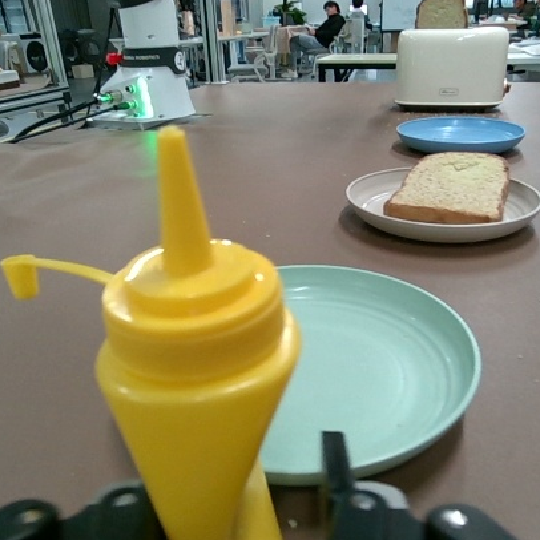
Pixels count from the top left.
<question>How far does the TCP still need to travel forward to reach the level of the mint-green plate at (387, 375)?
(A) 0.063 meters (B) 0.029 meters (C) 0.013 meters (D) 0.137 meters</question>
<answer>(D)</answer>
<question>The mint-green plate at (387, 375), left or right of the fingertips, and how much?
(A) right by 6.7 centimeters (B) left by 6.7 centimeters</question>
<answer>(A)</answer>
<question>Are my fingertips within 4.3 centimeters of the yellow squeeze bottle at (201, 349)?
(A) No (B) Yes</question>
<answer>(A)</answer>
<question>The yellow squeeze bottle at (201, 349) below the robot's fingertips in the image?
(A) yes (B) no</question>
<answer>(B)</answer>
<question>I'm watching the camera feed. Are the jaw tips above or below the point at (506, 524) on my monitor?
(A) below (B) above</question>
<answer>(B)</answer>
